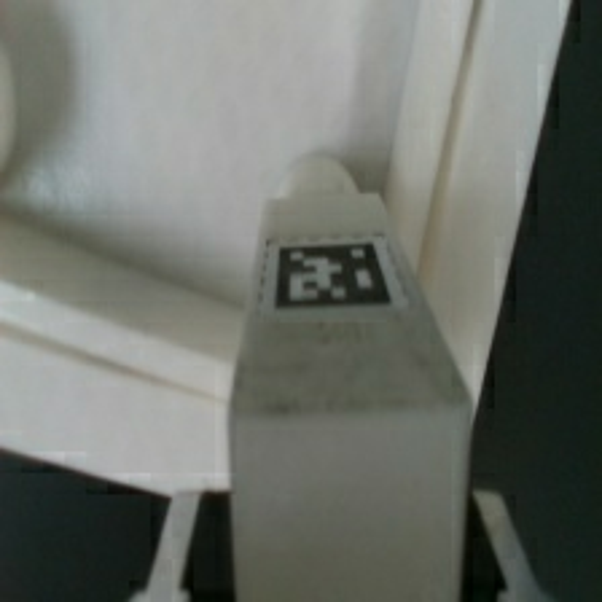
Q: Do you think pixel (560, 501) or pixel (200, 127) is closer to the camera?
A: pixel (200, 127)
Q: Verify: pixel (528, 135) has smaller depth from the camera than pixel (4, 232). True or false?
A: True
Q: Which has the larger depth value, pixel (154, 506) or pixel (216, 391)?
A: It would be pixel (154, 506).
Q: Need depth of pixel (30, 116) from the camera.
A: 13.4 cm.
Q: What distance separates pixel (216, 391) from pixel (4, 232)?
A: About 7.5 cm, straight-line.
